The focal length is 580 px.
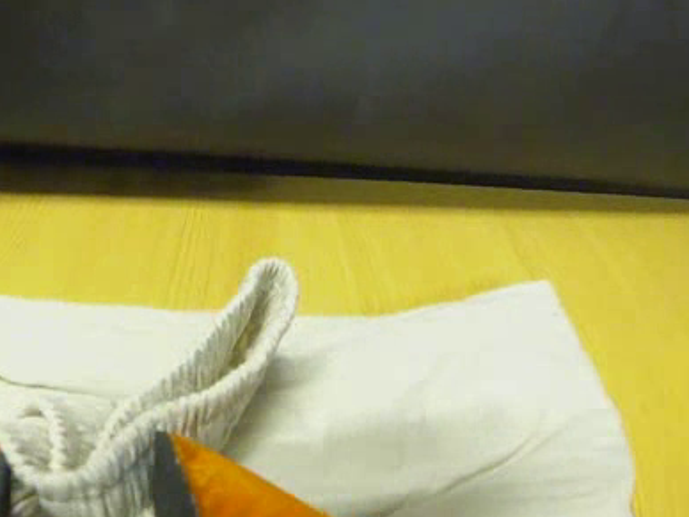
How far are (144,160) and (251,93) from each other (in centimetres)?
10.3

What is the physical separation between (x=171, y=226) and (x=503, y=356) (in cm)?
22.3

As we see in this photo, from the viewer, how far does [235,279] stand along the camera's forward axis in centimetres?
32.3

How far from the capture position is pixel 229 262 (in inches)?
13.19

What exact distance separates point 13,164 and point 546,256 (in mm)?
410

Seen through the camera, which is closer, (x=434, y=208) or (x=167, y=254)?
(x=167, y=254)

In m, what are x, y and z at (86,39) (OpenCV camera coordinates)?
(-0.140, -0.145, 0.281)

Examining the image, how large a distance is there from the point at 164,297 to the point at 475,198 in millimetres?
270

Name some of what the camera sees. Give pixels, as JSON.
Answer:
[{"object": "elastic waist", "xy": [174, 391]}]

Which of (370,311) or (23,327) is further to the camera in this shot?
(370,311)

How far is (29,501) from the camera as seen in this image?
0.106m

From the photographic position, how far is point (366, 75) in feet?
1.126

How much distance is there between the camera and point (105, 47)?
288 millimetres

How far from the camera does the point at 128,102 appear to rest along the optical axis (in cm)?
32.1

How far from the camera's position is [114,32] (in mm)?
283

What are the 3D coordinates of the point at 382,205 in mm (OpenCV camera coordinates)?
(29, -42, 421)

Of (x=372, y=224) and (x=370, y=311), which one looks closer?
(x=370, y=311)

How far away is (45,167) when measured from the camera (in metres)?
0.370
